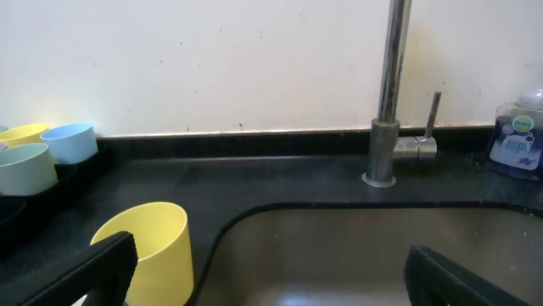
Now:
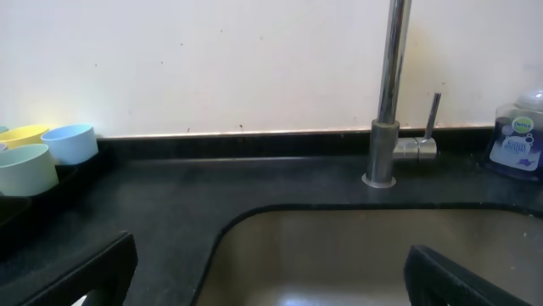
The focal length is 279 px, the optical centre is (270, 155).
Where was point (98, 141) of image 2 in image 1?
[98, 140]
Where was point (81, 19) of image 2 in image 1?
[80, 18]
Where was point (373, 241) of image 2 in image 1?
[373, 241]
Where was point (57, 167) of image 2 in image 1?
[56, 166]
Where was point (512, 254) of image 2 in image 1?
[513, 253]
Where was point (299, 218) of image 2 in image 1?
[299, 217]
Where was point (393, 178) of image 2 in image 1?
[393, 177]
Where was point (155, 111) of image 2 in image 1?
[155, 110]
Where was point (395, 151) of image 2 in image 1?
[395, 150]
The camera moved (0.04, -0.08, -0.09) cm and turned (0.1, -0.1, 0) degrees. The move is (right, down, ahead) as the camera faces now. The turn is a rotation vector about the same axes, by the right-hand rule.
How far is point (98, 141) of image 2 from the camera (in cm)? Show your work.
In image 1: (98, 140)
Lens distortion: small
Without the rotation = (98, 140) rotated by (-0.1, 0.1, 0) degrees = (99, 141)
Disparity in x = 99 - 98 = 1 px, too small to triangulate
Depth by eye ≈ 51.7 cm
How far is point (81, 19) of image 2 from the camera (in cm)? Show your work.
In image 1: (80, 18)
Lens distortion: small
Without the rotation = (80, 18) rotated by (-0.1, 0.1, 0) degrees = (81, 19)
Disparity in x = 81 - 81 = 0 px, too small to triangulate
Depth by eye ≈ 44.4 cm
